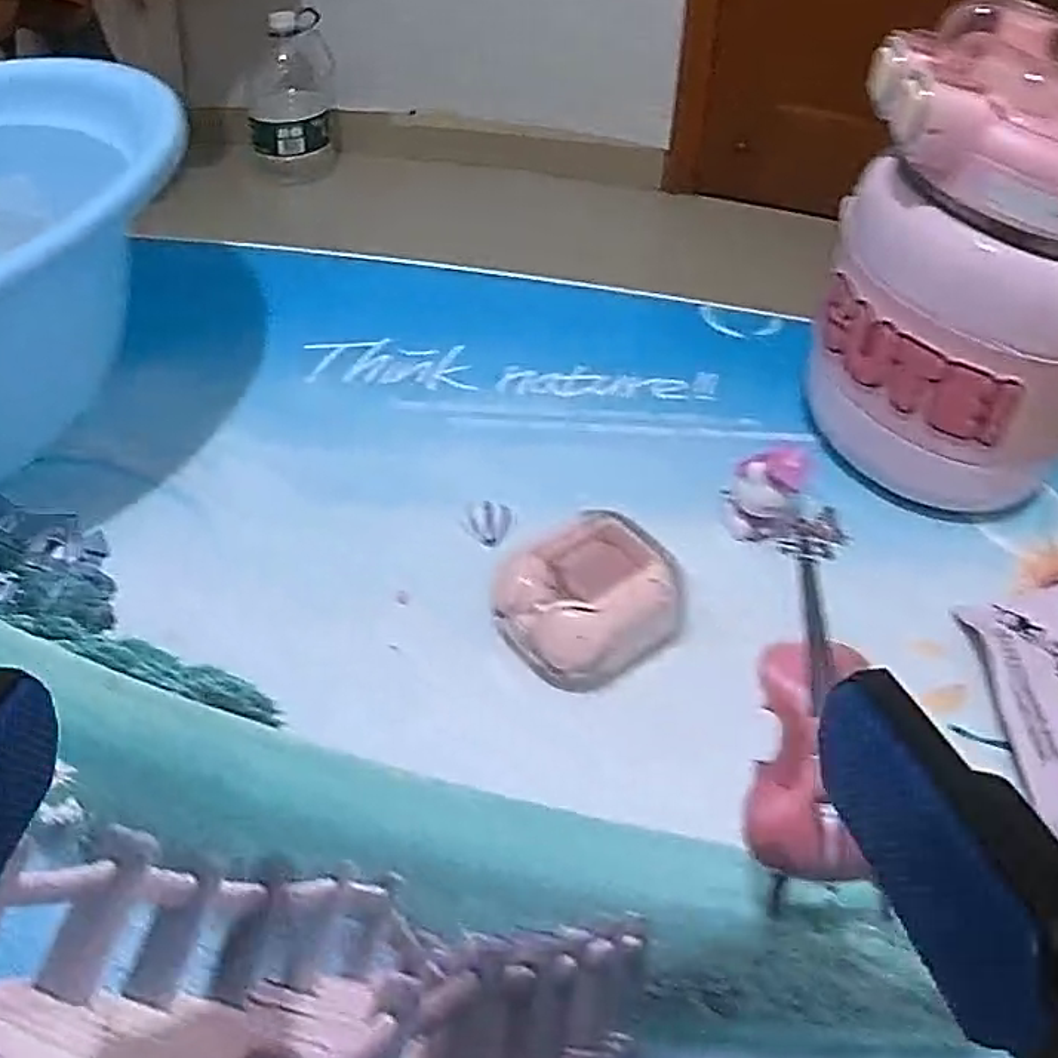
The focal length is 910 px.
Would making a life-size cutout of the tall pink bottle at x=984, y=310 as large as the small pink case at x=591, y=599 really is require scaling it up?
No
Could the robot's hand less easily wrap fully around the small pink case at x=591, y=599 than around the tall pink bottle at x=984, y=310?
No
